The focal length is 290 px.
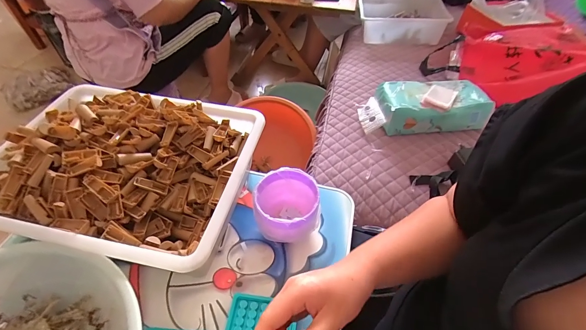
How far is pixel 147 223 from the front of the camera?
0.464m

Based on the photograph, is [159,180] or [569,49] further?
[569,49]

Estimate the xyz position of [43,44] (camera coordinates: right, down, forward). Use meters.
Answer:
(-1.572, -0.760, 1.837)

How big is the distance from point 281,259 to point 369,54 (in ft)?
3.019

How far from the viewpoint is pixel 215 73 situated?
4.475 ft

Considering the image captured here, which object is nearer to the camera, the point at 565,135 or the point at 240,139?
the point at 565,135

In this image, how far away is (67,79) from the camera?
1.588 m

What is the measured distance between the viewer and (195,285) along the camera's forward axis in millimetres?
472

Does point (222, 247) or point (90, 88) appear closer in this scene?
point (222, 247)

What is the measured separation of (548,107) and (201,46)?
1.208 meters

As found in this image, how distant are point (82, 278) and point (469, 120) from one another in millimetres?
905

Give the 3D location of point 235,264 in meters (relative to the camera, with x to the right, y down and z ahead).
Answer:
(-0.097, 0.168, 0.495)

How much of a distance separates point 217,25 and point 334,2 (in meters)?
0.514

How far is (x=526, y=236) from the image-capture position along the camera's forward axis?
0.220 m

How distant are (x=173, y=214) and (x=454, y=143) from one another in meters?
0.692

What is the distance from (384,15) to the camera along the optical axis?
4.525ft

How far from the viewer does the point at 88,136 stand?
47.0cm

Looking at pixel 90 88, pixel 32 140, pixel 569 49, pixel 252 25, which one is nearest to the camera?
pixel 32 140

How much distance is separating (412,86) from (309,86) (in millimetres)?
788

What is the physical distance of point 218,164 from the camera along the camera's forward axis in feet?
1.694

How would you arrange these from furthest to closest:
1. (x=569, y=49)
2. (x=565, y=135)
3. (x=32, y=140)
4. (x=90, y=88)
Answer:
(x=569, y=49), (x=90, y=88), (x=32, y=140), (x=565, y=135)

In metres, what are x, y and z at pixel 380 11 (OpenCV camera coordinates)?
(0.405, -0.709, 1.354)

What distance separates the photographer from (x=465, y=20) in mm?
1138
